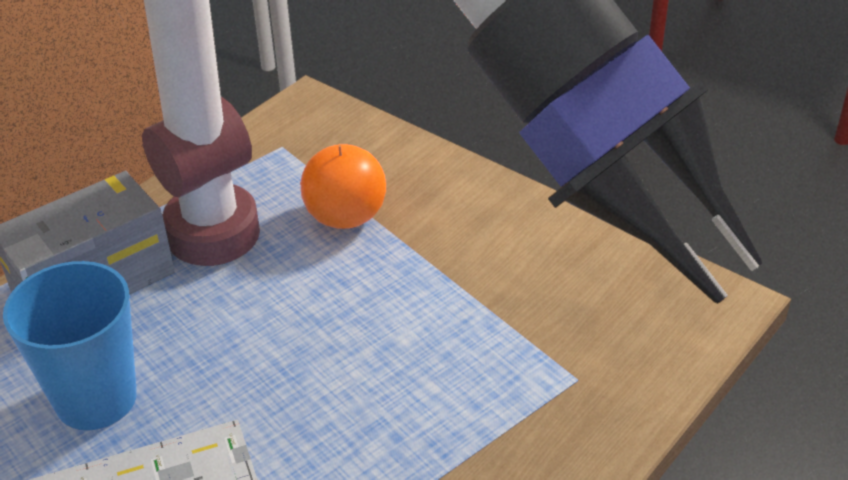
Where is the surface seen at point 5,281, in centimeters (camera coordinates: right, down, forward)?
(-36.5, 3.6, 103.7)

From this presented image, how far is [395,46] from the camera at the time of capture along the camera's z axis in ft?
8.109

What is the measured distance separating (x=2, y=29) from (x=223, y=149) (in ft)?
1.320

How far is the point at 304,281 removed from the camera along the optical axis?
102.7cm

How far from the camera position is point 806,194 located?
6.847 ft

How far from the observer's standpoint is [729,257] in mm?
1970

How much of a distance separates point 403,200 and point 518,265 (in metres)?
0.136

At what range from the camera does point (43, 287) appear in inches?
35.15

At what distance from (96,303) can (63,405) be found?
8.1 centimetres

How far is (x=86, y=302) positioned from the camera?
2.997 feet

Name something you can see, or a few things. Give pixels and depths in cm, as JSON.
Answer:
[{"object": "box", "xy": [91, 234], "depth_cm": 96.4}]

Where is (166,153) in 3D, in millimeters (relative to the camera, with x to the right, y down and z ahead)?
(-210, -70, 969)

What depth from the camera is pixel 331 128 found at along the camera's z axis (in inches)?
47.02

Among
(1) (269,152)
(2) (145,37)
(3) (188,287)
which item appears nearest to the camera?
(3) (188,287)

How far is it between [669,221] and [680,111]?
4.955ft

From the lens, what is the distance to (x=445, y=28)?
2.520m

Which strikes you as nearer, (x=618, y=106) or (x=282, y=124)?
(x=618, y=106)

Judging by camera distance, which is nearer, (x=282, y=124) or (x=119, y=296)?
(x=119, y=296)
